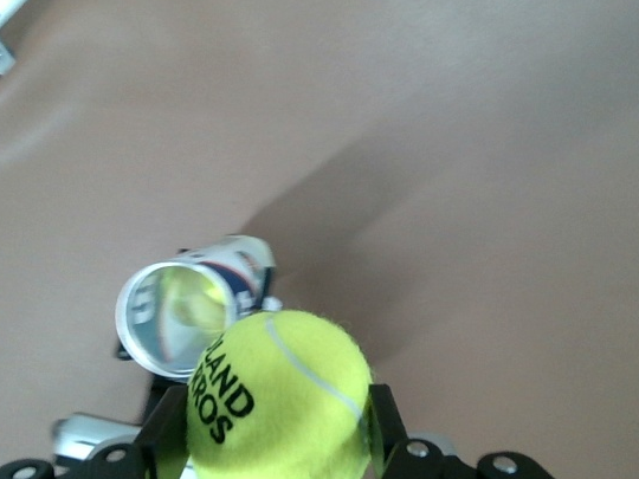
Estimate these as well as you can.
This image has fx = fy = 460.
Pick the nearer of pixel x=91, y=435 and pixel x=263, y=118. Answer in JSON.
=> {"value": "pixel x=91, y=435"}
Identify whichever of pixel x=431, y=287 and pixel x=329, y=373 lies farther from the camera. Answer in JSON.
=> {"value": "pixel x=431, y=287"}
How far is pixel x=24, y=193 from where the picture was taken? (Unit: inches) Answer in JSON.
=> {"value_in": 19.9}
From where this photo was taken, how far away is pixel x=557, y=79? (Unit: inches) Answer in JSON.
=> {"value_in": 17.7}
